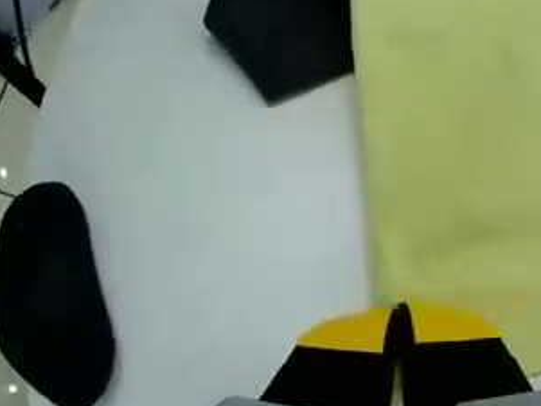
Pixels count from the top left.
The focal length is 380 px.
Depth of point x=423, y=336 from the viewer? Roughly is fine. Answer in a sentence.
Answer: The distance from the camera to point x=423, y=336 is 9 centimetres.
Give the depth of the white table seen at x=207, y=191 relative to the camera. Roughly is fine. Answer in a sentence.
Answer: Relative to the camera, the white table seen at x=207, y=191 sits at a depth of 16 centimetres.
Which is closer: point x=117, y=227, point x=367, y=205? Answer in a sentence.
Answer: Out of point x=117, y=227 and point x=367, y=205, closest to the camera is point x=367, y=205.
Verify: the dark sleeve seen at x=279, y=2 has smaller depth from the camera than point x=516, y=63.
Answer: no
